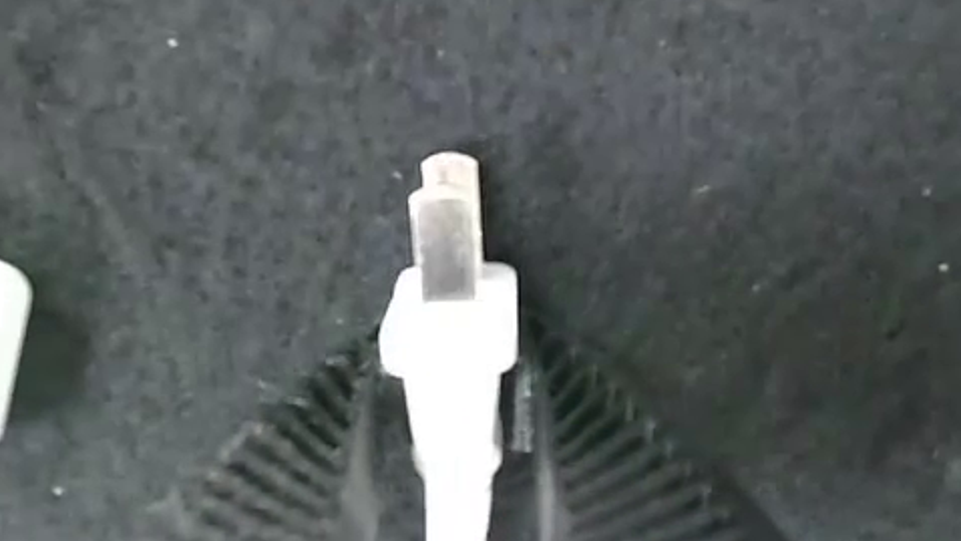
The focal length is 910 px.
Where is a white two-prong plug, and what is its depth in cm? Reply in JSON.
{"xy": [447, 336], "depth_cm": 10.1}
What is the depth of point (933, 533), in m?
0.128
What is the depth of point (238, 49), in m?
0.105
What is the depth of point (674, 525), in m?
0.090
